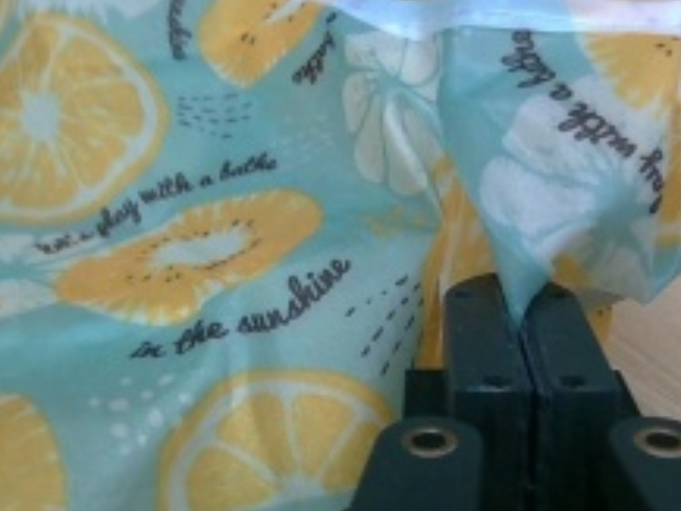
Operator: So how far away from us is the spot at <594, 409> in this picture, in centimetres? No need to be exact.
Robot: Approximately 7 cm
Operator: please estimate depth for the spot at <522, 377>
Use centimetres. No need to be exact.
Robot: Approximately 8 cm
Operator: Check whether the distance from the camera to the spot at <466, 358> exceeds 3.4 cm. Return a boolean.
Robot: True
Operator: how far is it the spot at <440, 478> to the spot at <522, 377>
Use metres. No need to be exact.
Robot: Approximately 0.02 m
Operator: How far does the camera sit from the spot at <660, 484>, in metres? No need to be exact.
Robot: Approximately 0.06 m
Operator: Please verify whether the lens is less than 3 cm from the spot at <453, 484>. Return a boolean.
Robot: False
